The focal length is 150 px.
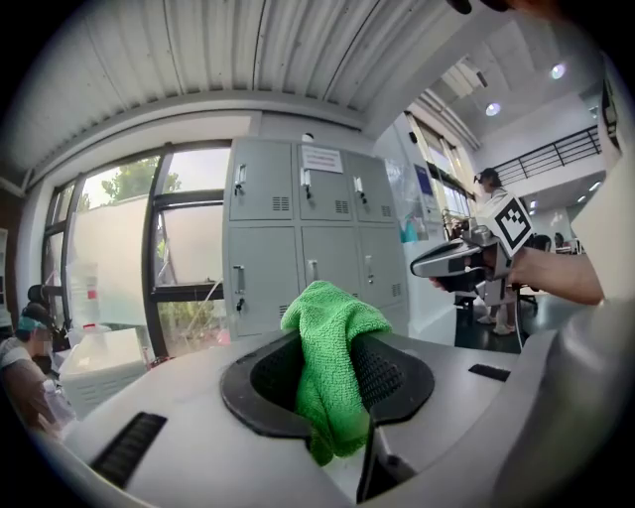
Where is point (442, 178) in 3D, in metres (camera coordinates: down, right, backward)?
(-1.654, 2.671, -2.562)

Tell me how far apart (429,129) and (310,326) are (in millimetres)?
5512

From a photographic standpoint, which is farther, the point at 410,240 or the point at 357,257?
the point at 410,240

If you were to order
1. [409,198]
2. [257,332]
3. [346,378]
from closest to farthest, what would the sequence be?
[346,378], [257,332], [409,198]

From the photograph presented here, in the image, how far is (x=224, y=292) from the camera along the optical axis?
0.51 metres

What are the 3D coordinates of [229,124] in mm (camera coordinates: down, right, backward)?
(-1250, -880, -1053)

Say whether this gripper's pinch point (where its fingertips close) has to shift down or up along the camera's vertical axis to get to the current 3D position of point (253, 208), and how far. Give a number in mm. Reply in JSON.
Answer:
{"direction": "up", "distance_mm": 238}

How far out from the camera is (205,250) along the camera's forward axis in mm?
1206

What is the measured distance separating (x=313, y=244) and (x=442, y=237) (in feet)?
6.73

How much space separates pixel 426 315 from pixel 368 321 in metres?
1.00

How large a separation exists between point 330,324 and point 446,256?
211 mm

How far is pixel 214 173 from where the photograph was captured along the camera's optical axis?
1.21 meters

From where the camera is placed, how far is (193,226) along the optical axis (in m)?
1.15

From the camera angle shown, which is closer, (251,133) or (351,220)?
(351,220)

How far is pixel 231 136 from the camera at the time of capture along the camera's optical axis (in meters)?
1.20

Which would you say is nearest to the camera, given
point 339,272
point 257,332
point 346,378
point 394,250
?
point 346,378

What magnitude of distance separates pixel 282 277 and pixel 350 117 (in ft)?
5.95

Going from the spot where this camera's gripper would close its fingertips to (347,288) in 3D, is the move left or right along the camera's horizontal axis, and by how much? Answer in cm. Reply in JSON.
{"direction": "right", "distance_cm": 11.9}

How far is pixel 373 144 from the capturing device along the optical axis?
5.001ft

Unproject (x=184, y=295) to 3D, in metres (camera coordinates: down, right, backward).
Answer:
(0.363, -1.175, -1.004)

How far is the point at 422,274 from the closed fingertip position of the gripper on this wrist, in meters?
0.18

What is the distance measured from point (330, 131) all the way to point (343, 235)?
1353mm

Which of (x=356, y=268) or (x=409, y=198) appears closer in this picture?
(x=356, y=268)

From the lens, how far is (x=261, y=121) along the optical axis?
42.56 inches

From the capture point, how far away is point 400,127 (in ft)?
5.93

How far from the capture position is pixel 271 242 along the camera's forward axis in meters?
0.59

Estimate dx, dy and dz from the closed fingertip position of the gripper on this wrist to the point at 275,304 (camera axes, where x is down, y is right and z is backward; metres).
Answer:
(0.150, -0.188, -0.457)
